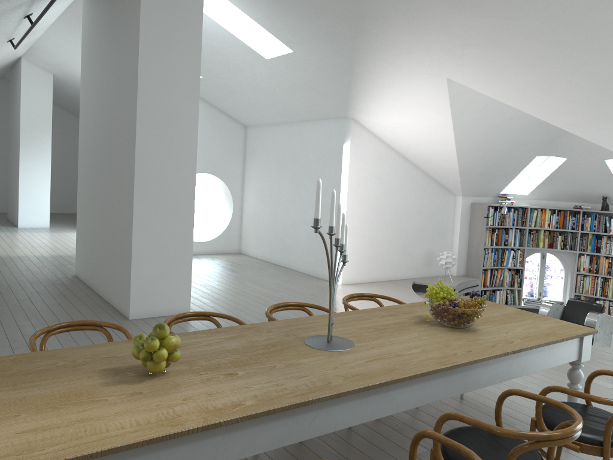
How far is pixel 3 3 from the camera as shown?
5541mm

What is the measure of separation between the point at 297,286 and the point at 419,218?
103 inches

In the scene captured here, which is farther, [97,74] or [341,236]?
[97,74]

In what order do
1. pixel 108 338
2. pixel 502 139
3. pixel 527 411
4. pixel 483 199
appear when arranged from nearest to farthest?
1. pixel 108 338
2. pixel 527 411
3. pixel 502 139
4. pixel 483 199

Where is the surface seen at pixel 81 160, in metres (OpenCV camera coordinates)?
(-3.26, -0.77, 7.68)

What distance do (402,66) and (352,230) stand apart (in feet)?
9.95

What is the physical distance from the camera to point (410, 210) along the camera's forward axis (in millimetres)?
9114

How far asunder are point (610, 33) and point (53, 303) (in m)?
6.31

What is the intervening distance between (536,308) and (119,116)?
8.07 m

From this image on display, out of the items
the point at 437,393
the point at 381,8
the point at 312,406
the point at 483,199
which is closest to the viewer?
the point at 312,406

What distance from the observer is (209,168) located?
1051 cm

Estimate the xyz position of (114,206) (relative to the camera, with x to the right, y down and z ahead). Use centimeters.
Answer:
(-229, -9, 630)

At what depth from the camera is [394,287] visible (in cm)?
842

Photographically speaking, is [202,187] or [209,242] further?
[202,187]

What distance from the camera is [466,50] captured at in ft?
17.4

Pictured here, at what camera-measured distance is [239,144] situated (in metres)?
10.8

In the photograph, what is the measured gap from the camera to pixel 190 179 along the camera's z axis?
238 inches

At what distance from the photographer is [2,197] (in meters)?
16.4

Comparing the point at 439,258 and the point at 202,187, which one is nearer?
the point at 439,258

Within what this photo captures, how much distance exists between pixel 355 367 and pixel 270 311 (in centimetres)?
142

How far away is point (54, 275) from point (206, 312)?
5.27 m

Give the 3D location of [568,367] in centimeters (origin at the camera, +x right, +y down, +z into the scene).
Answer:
(250, 146, 506)

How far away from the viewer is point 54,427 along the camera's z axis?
1748 millimetres
